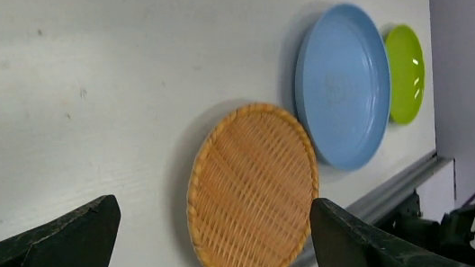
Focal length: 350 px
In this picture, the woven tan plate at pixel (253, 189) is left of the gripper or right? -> right
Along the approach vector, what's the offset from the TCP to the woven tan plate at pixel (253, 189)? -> 122mm
